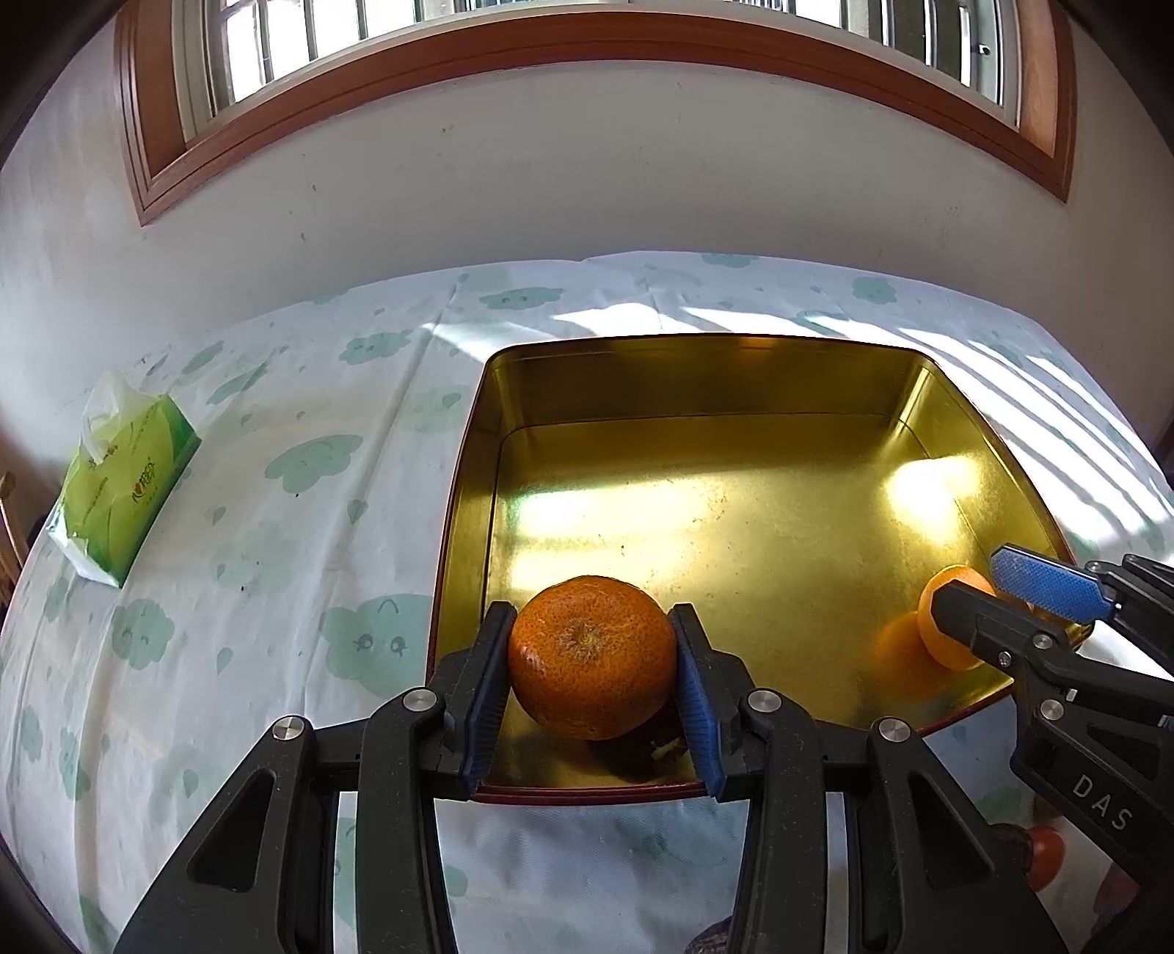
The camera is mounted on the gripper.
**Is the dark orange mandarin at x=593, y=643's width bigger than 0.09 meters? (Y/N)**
N

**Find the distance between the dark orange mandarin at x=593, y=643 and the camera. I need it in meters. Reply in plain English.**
It's roughly 0.095 meters from the lens.

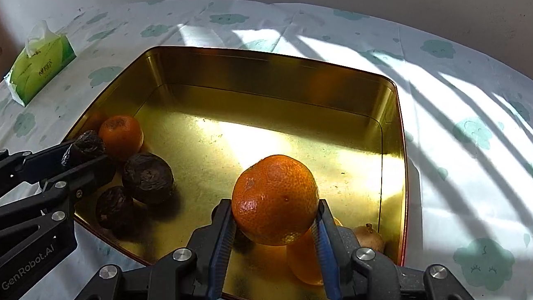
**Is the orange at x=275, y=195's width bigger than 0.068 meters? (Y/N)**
N

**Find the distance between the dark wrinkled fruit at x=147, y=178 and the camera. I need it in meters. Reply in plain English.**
It's roughly 0.156 meters from the lens.

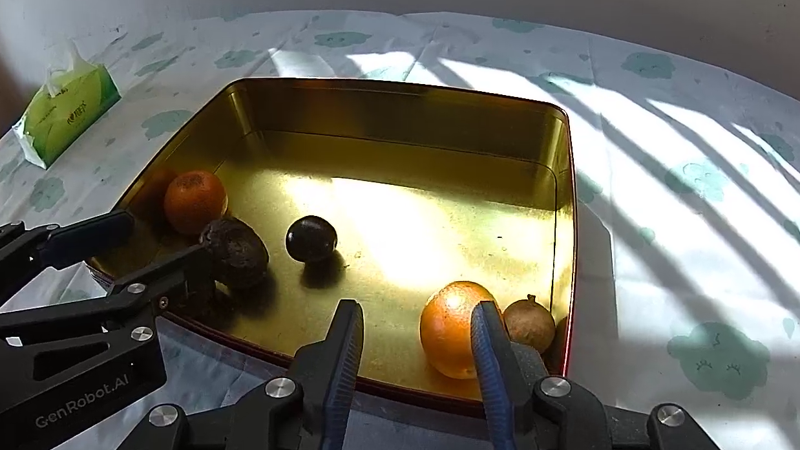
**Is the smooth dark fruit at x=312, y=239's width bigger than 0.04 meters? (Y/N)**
N

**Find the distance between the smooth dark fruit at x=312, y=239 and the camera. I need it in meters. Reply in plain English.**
It's roughly 0.198 meters from the lens.

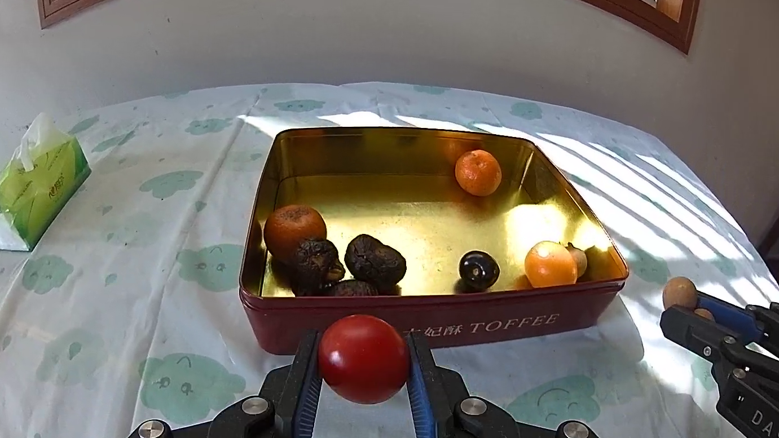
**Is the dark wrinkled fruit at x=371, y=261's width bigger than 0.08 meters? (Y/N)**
N

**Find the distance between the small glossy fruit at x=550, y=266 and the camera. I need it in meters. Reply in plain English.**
It's roughly 0.208 meters from the lens.

